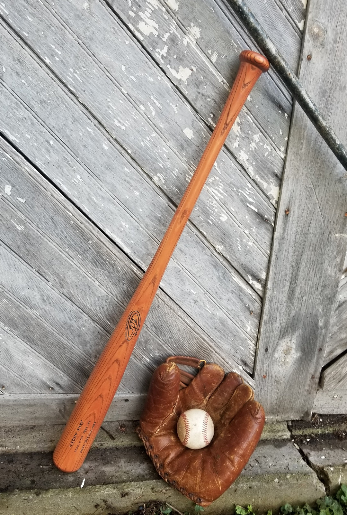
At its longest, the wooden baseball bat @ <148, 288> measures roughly 79 centimeters.
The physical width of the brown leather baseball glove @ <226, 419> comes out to 24 centimeters.
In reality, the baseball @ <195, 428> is 7 centimeters wide.
